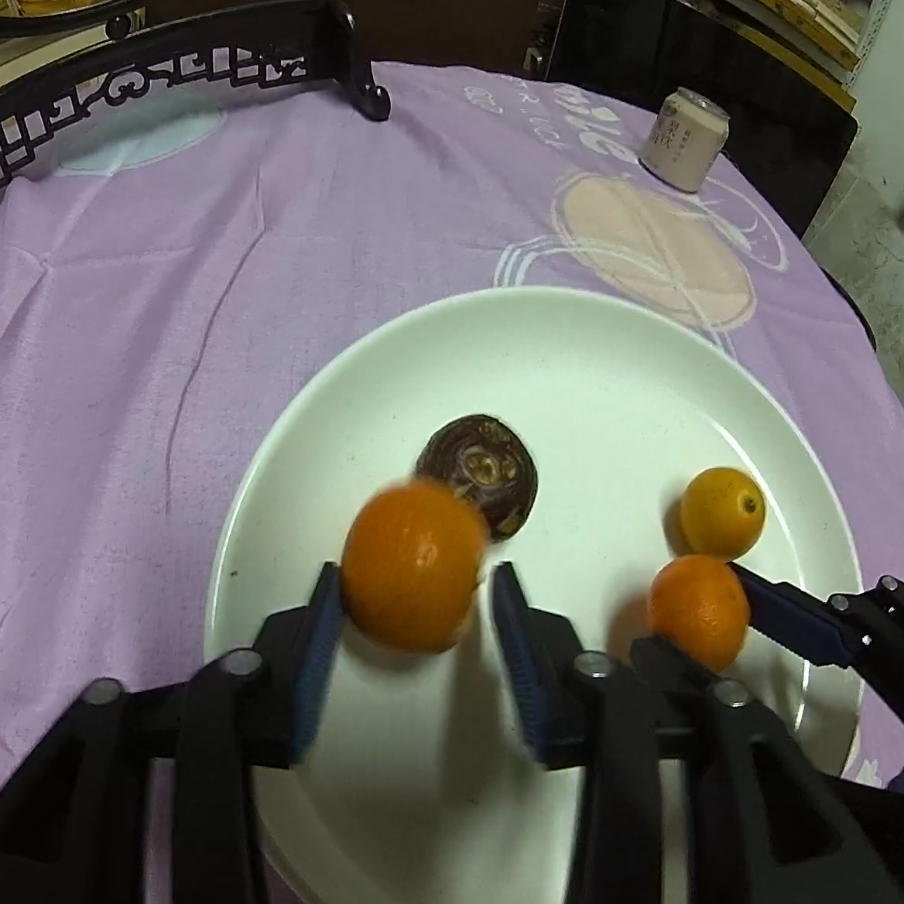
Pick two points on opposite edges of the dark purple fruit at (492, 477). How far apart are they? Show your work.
Real size: about 3.9 cm
Edges: (438, 429), (530, 510)
Apparent size = sqrt((530 - 438)^2 + (510 - 429)^2) = 123 px
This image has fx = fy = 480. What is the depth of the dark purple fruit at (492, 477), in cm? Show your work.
Distance = focal length * real size / apparent size = 480 * 3.9 / 123 = 15.2 cm
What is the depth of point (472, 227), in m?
0.243
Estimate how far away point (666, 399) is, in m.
0.188
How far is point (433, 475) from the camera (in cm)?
14.4
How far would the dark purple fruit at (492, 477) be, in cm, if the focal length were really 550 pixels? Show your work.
Distance = focal length * real size / apparent size = 550 * 3.9 / 123 = 17.4 cm
